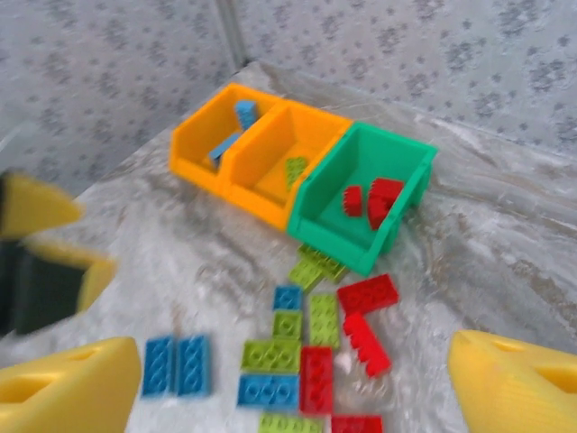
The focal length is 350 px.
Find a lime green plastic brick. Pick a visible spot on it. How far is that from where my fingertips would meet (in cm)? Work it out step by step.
Where the fingertips would meet: pixel (293, 350), depth ~ 9.3 cm
Lime green plastic brick: pixel (263, 355), depth ~ 38.0 cm
Forward = object depth - fingertip depth = 38.0 - 9.3 = 28.7 cm
Right of the fingertips ~ -2.9 cm
Down from the fingertips ~ 11.5 cm
Total distance = sqrt(forward**2 + right**2 + down**2) = sqrt(28.7**2 + (-2.9)**2 + 11.5**2) = 31.1 cm
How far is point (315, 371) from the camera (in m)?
0.359
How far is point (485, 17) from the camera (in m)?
0.459
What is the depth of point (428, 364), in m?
0.367
